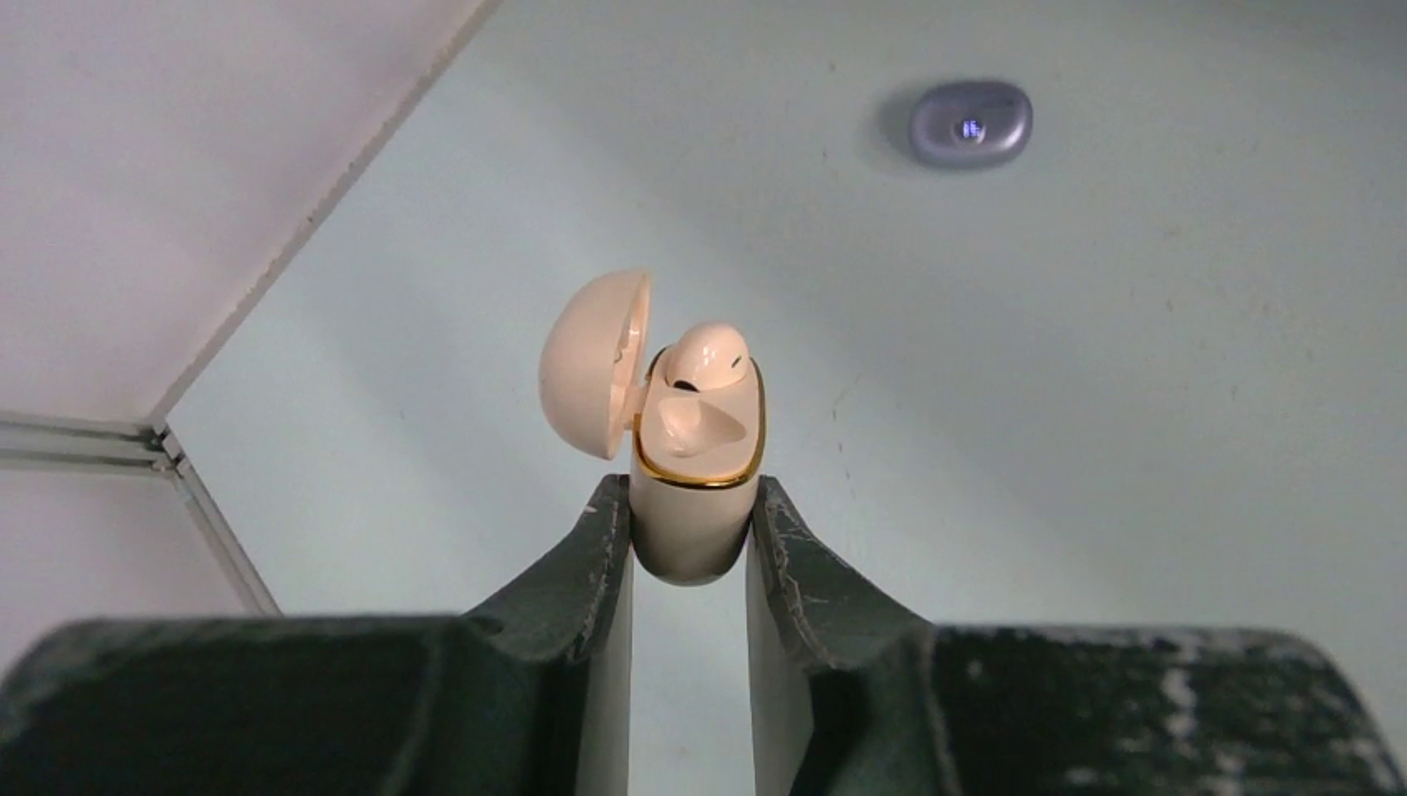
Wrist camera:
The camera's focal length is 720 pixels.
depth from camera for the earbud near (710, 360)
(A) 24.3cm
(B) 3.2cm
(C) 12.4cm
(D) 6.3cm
C
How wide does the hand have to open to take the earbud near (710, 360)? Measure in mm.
14mm
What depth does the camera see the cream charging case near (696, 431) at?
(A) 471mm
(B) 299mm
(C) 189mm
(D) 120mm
D
